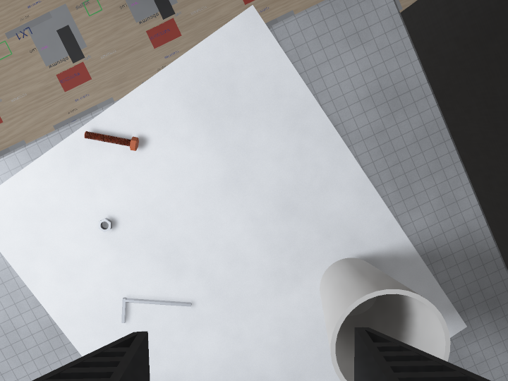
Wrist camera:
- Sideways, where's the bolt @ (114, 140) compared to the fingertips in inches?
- left by 4.1 inches
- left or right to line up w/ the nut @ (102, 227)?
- left
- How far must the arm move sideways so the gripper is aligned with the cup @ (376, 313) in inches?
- right by 4.0 inches
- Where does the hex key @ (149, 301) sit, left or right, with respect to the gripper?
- left
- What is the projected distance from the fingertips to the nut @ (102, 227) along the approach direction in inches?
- 10.1 inches
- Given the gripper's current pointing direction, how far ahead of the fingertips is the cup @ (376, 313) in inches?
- 9.6 inches
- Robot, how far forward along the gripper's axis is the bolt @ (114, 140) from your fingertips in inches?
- 9.9 inches
